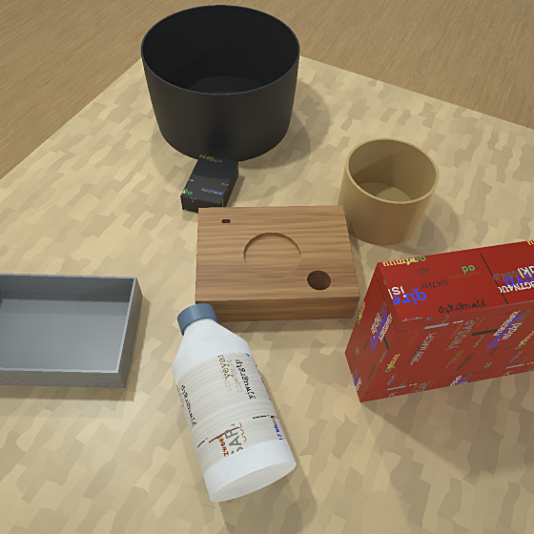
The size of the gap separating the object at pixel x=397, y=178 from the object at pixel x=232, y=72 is 0.09 m.
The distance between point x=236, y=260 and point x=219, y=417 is 0.14 m.
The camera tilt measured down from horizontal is 55 degrees.
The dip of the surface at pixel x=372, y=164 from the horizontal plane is 90 degrees.
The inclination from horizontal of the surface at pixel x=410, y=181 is 90 degrees.
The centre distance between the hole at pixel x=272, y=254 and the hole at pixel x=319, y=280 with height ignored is 0.05 m.
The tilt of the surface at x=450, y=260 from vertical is 90 degrees.
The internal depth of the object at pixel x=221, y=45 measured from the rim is 0.09 m.
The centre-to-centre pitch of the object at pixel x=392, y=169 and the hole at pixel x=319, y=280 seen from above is 0.13 m.
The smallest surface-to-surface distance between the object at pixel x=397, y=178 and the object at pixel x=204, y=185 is 0.11 m.
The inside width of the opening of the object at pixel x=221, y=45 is 0.16 m.
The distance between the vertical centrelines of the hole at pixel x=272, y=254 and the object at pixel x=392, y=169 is 0.14 m.
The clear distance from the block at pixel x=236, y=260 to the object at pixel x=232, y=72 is 0.09 m.
